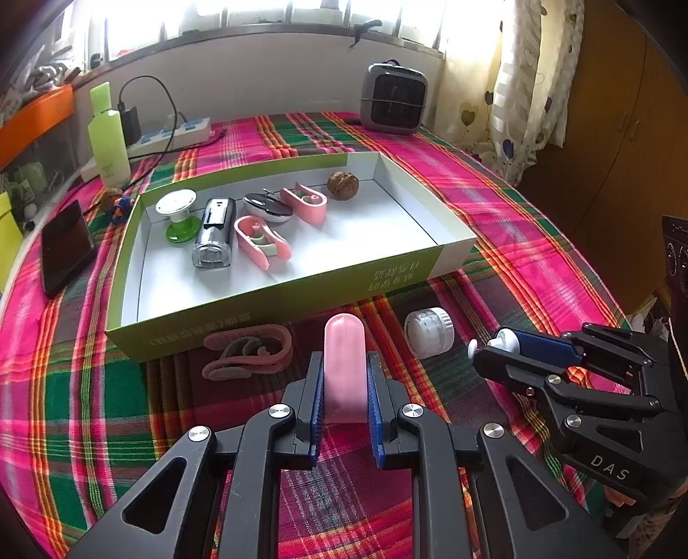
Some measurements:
Would sliding the walnut rightward in the image start closing the horizontal gap to the power strip?
A) yes B) no
B)

To pass between the power strip and the walnut without going around either, which side of the walnut should the fingers skim past, left or right?
A) right B) left
B)

To bring the camera into contact with one of the power strip or the pink clip, which needs less travel?
A) the power strip B) the pink clip
B)

